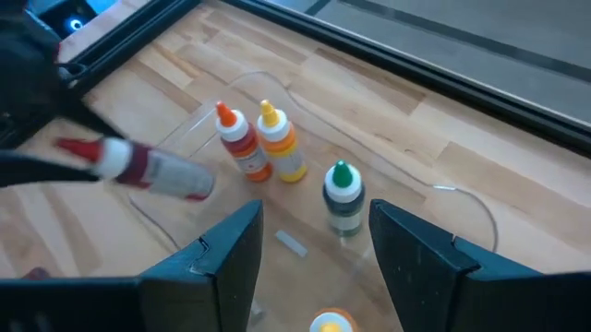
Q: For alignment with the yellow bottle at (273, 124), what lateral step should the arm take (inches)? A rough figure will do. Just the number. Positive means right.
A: -1
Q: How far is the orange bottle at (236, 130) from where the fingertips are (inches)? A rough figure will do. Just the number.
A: 7
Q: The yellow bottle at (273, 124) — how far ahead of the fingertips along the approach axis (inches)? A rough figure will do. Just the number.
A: 6
